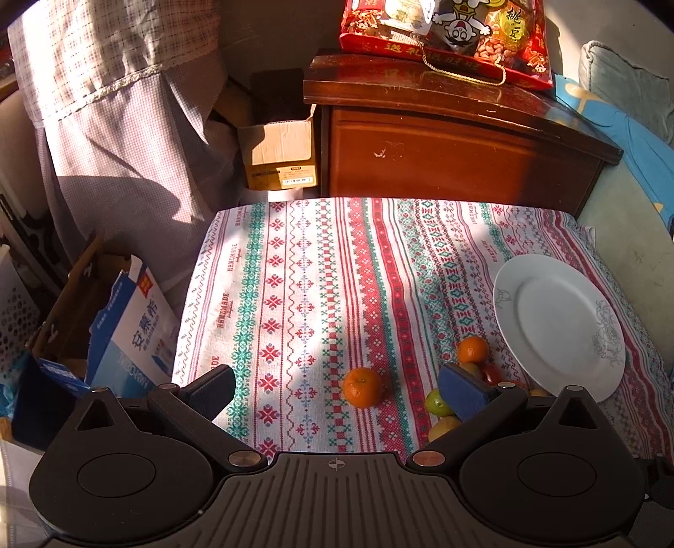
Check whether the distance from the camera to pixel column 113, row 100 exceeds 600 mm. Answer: nope
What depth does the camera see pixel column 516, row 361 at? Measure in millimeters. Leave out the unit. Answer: 270
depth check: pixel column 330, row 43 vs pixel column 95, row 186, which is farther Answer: pixel column 330, row 43
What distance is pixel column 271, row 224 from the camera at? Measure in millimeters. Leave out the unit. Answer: 374
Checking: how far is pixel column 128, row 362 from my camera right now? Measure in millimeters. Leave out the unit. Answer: 411
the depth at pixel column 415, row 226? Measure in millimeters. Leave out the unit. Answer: 384
